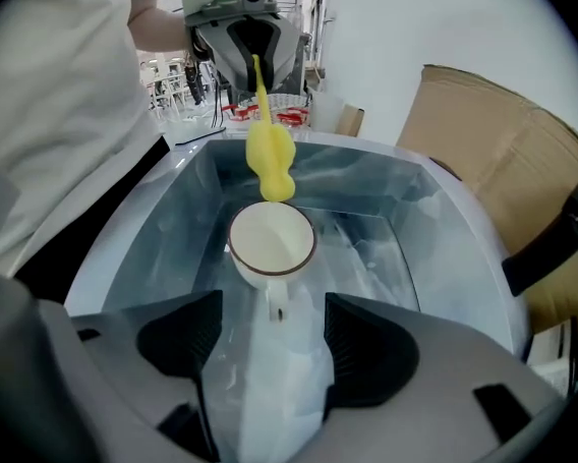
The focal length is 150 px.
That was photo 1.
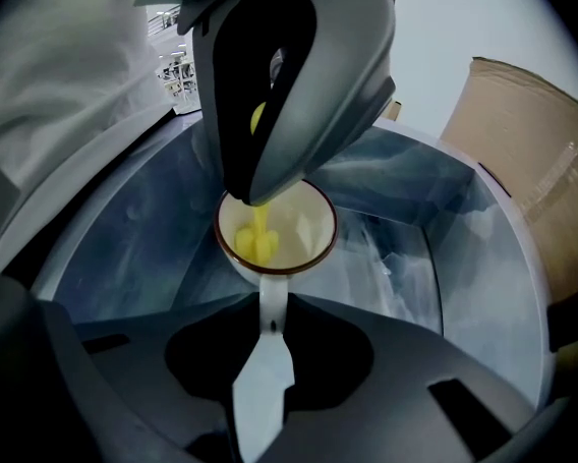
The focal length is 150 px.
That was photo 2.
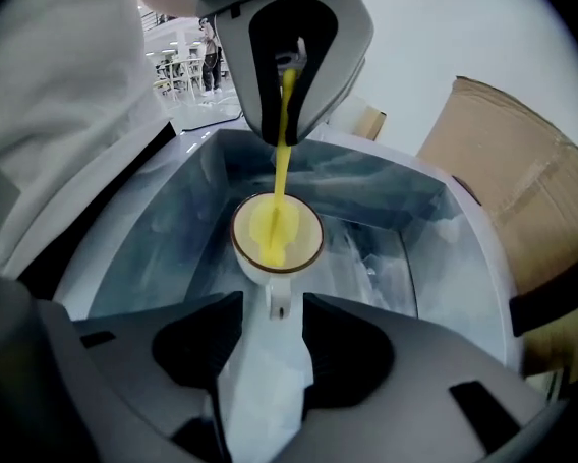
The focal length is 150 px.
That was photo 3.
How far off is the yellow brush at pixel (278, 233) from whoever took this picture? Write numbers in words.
One hundred twelve millimetres.
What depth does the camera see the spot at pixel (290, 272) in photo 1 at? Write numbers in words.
One hundred nineteen millimetres.
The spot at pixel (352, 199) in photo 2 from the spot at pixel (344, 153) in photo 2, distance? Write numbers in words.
Seventy-six millimetres.
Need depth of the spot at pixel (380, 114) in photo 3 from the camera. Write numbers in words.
Five hundred sixty-three millimetres.
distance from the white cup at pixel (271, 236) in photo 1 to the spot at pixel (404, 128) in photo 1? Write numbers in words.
Five hundred thirty-nine millimetres.
